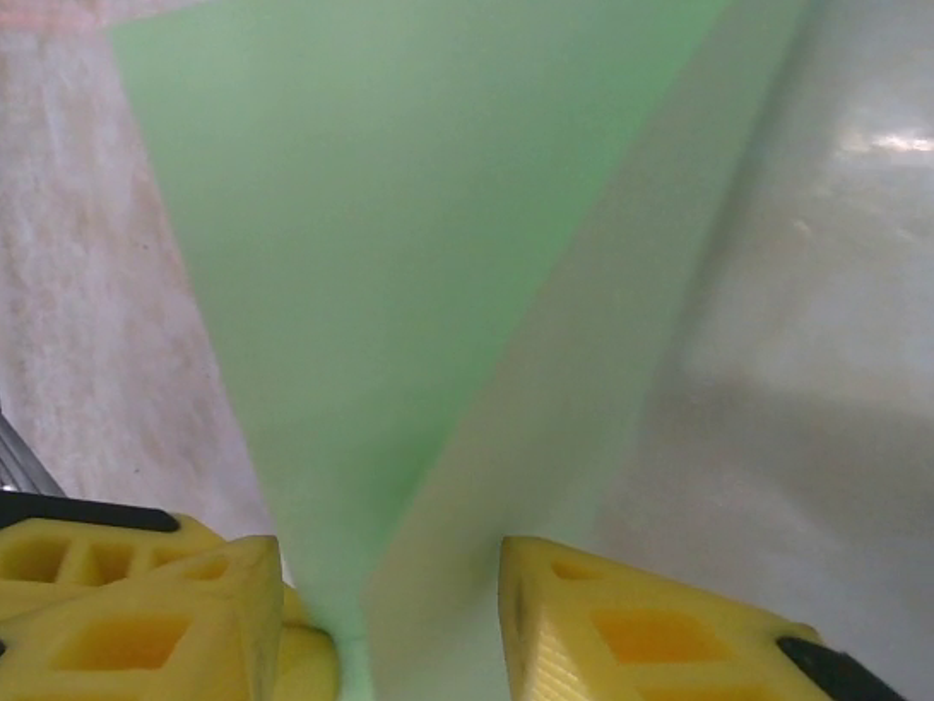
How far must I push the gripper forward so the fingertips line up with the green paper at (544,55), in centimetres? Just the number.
4.7
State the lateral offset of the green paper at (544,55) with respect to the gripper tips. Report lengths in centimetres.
2.5 to the right
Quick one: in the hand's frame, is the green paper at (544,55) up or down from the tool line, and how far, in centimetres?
6.3 up
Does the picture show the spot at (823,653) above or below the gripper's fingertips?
below
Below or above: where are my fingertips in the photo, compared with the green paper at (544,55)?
below
